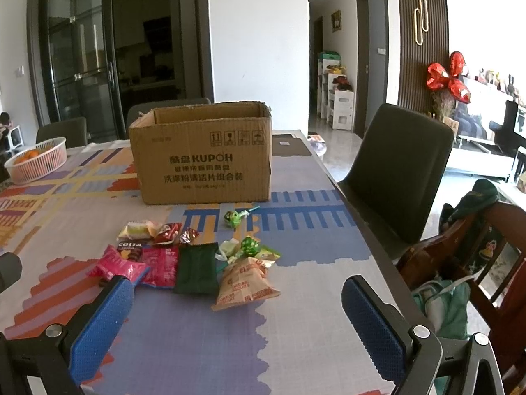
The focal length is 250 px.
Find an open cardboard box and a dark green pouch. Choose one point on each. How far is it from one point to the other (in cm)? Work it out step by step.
Open cardboard box: pixel (204, 161), depth ≈ 39.8 cm
Dark green pouch: pixel (197, 268), depth ≈ 29.7 cm
Offset across the image ≈ 14.5 cm
Depth offset = 39.8 - 29.7 = 10.1 cm
Distance = sqrt(offset across the image^2 + depth offset^2) = sqrt(14.5^2 + 10.1^2) = 17.7 cm
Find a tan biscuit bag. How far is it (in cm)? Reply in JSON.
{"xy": [245, 284], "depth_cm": 24.4}
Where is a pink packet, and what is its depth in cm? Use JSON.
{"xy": [119, 268], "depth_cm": 26.7}
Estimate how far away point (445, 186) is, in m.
1.86
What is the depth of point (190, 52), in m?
1.50
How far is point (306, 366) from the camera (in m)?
0.19
